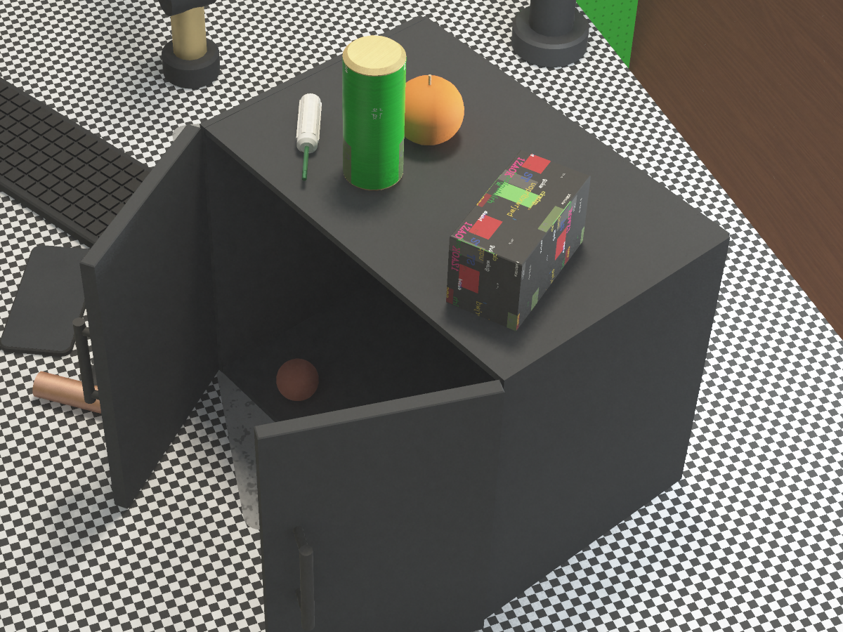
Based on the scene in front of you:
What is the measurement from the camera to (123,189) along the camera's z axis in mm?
2058

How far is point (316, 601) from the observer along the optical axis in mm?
1571

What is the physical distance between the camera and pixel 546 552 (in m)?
1.692

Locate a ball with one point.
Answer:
[297,379]

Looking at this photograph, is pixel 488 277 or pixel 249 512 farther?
pixel 249 512

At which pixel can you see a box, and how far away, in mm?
(517,239), 1457 mm

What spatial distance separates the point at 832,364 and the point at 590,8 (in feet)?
5.200

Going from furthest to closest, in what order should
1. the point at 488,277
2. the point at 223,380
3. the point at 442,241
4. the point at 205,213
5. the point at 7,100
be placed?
the point at 7,100 → the point at 223,380 → the point at 205,213 → the point at 442,241 → the point at 488,277

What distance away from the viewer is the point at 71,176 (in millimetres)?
2071

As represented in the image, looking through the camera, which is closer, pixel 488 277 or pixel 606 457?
pixel 488 277

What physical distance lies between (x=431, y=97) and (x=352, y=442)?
1.131 ft

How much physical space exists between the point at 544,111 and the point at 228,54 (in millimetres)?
687

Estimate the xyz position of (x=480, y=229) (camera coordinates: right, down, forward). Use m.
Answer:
(0.047, -0.069, 1.463)

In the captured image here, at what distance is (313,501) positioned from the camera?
1.474 meters

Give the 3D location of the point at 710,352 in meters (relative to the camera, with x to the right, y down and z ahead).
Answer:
(0.304, 0.039, 1.930)

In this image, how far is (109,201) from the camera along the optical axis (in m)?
2.043

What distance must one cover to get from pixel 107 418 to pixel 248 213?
0.810ft

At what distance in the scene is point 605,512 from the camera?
1730mm

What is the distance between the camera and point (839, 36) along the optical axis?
371.8cm
